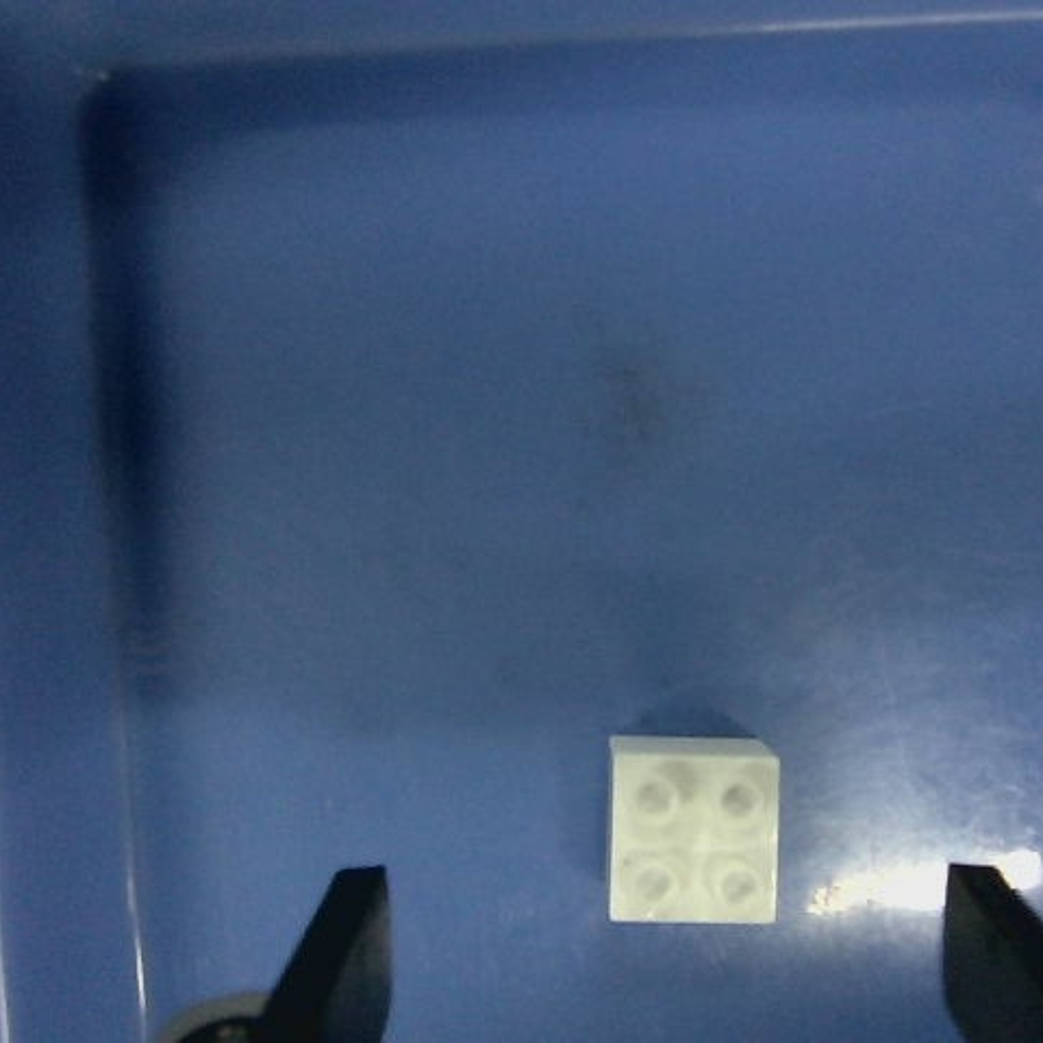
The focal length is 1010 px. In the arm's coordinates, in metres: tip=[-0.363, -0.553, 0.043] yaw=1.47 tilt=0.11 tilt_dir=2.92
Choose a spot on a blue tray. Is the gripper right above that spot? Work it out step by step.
Blue tray: pixel (431, 396)
Where the gripper would land: (658, 829)
Gap right in the picture ≈ -0.045 m
Gap up in the picture ≈ 0.085 m
Picture right, in the arm's axes = (cos(yaw), sin(yaw)) = (cos(1.47), sin(1.47)) = (0.101, 0.995)
Picture up, in the arm's axes = (-sin(yaw), cos(yaw)) = (-0.995, 0.101)
Move = gap right × picture right + gap up × picture up = -0.045 × (0.101, 0.995) + 0.085 × (-0.995, 0.101) = (-0.089, -0.036) m
New position = tip + move = (-0.363, -0.553) + (-0.089, -0.036) = (-0.452, -0.589) m
Distance to move = √((-0.089)² + (-0.036)²) = 0.096 m
Lined up (within 0.02 m)? 0.096 ≥ 0.02, so no
